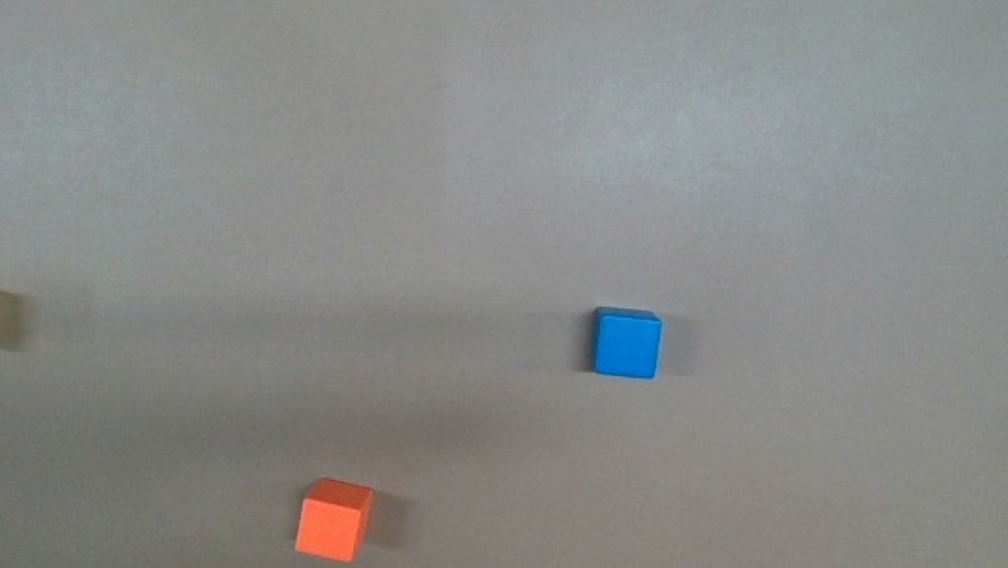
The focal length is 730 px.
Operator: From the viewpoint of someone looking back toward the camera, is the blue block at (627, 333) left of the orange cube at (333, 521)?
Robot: yes
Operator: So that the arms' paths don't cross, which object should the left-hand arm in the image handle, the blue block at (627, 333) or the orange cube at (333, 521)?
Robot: the orange cube
